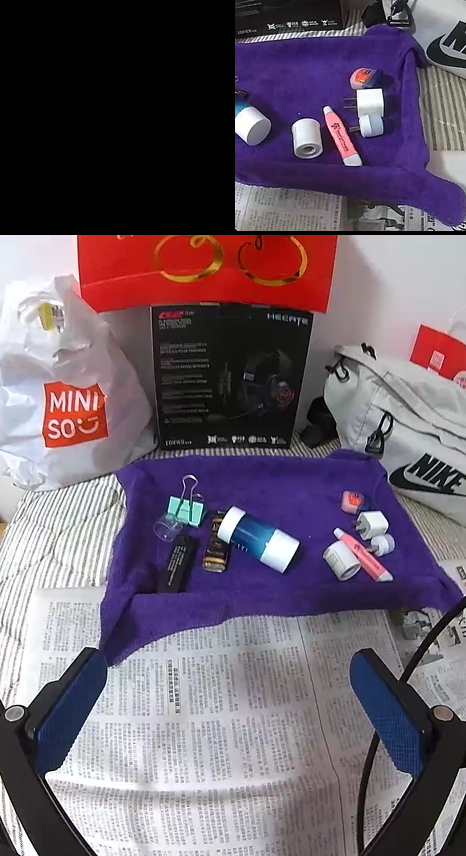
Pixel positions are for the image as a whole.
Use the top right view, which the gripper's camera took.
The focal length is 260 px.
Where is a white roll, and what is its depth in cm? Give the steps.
Pixel: (307, 137)
Endpoints: (292, 140), (320, 137)
Span in the image = √((320 - 292)² + (140 - 137)²) = 28 px
True span ≈ 2.8 cm
Distance from the camera = focal length · true span / span in the image = 260 · 2.8 / 28 = 26.0 cm
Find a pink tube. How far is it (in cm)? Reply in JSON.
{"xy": [342, 136], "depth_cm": 26.6}
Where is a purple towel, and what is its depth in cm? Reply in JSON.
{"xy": [271, 172], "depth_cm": 23.0}
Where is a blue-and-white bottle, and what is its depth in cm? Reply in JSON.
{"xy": [240, 116], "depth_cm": 26.1}
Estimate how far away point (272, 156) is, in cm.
27.4
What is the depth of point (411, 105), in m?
0.261
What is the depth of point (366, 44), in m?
0.330
